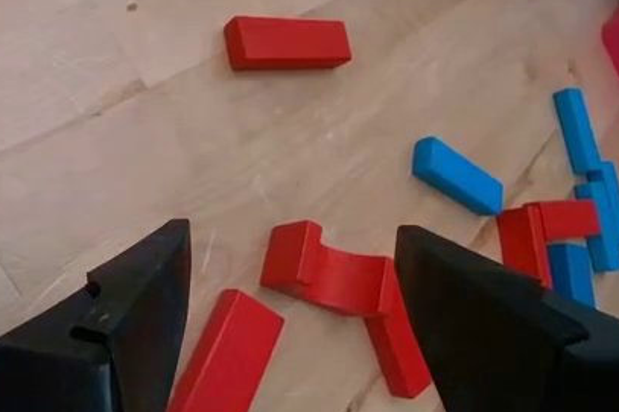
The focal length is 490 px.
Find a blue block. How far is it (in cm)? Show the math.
Position in the image: (446, 169)
Opposite edges: (447, 195), (469, 162)
Span in pixels = √((469 − 447)² + (195 − 162)²) = 40 px
Actual span ≈ 2.7 cm
Depth = focal length × actual span ÷ span in pixels = 490 × 2.7 ÷ 40 = 33.1 cm
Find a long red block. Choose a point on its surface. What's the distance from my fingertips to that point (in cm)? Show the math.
Where the fingertips would meet: pixel (297, 250), depth ≈ 11.0 cm
Long red block: pixel (222, 374), depth ≈ 20.7 cm
Forward = object depth − fingertip depth = 20.7 − 11.0 = 9.7 cm
Right of the fingertips ≈ -2.2 cm
Down from the fingertips ≈ 7.0 cm
Straight-line distance = √(forward² + right² + down²) = √(9.7² + (-2.2)² + 7.0²) = 12.2 cm
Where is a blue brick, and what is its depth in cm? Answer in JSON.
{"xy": [571, 271], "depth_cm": 34.3}
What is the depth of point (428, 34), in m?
0.364
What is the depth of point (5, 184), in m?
0.192
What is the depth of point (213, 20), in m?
0.262
